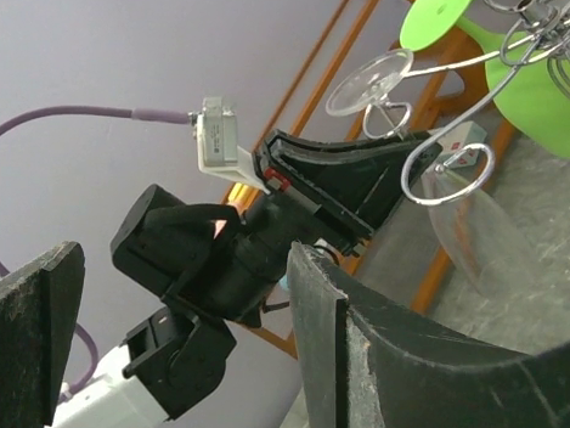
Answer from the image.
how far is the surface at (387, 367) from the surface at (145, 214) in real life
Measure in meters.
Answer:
about 0.324 m
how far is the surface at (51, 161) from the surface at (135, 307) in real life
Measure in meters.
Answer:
about 0.235 m
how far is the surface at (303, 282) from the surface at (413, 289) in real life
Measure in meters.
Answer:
about 0.651 m
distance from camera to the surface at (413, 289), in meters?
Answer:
about 0.753 m
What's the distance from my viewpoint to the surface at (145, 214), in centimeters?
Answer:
about 37.6 cm
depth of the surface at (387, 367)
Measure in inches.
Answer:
about 2.9 in
